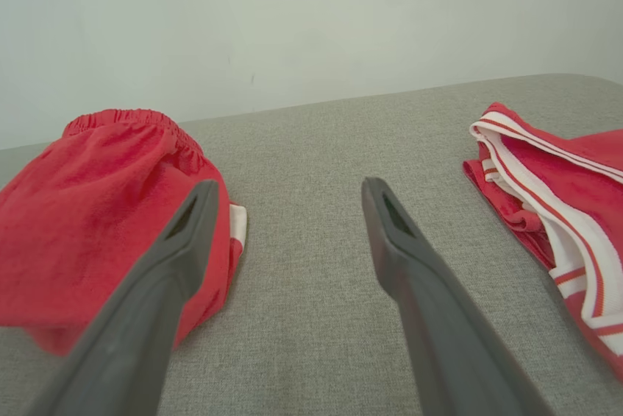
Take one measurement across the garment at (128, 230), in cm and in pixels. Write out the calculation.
Actual size ≈ 14.5 cm
Edge pixels: (28, 331), (203, 156)
Size in pixels = √((203 − 28)² + (331 − 156)²) = 247 px
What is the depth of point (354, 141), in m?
0.34
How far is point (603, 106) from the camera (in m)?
0.35
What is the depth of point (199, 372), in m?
0.18
